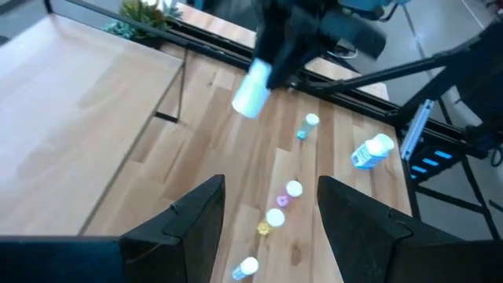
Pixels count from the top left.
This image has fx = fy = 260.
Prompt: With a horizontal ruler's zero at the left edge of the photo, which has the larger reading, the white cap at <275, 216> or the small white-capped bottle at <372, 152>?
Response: The small white-capped bottle.

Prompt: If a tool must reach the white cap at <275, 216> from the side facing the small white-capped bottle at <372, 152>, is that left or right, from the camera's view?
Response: Right.

